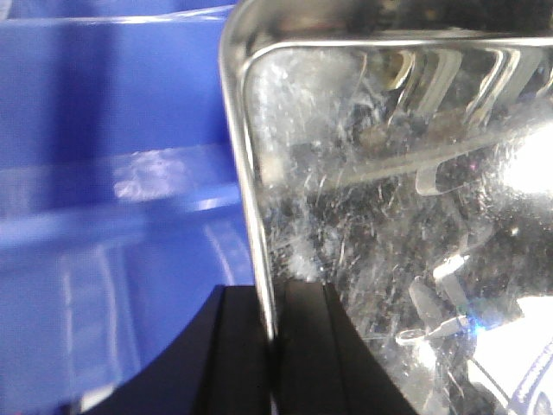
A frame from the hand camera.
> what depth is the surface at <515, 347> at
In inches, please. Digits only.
7.0
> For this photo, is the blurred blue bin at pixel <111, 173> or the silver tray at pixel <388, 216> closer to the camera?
silver tray
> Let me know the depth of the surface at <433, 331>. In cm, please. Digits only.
16.0
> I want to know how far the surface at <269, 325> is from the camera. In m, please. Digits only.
0.093
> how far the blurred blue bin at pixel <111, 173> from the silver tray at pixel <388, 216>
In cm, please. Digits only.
42.2
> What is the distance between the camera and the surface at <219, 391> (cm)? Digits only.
7.1
